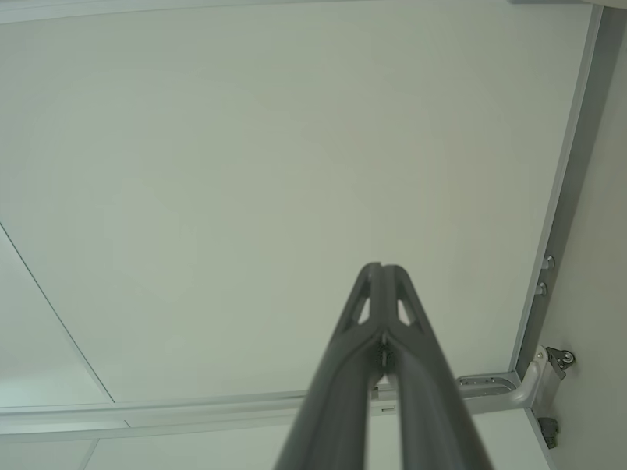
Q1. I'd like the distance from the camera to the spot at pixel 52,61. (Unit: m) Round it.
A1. The range from the camera to the spot at pixel 52,61 is 0.71 m.

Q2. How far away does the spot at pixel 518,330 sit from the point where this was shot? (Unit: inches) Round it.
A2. From the viewpoint of this photo, the spot at pixel 518,330 is 38 in away.

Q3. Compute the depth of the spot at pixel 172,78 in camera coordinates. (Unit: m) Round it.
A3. The depth of the spot at pixel 172,78 is 0.71 m.

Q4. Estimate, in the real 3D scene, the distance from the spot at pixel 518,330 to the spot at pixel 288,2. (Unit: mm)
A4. The distance from the spot at pixel 518,330 to the spot at pixel 288,2 is 928 mm.

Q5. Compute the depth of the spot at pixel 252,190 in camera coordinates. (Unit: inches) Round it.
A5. The camera sees the spot at pixel 252,190 at a depth of 32 in.

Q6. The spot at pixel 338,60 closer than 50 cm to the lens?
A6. nope

